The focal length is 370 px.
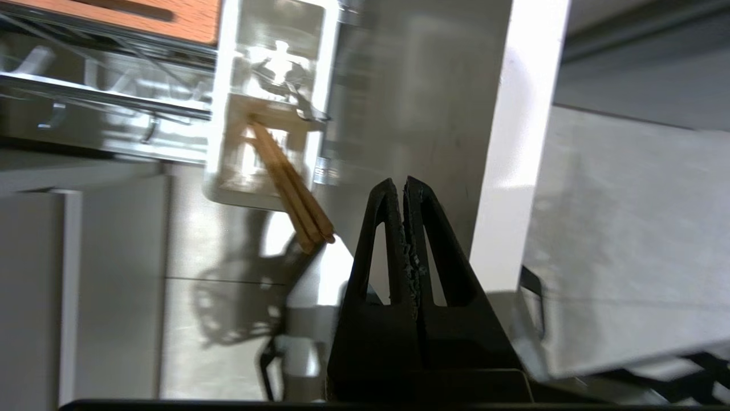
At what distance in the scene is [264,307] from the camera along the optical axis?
37.14 inches

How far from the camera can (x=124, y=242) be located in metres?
0.581

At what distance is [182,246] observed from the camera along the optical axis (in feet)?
2.794

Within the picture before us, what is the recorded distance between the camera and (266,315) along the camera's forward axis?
952 mm

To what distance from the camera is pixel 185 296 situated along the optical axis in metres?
0.887

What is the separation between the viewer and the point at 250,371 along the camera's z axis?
99.2 cm
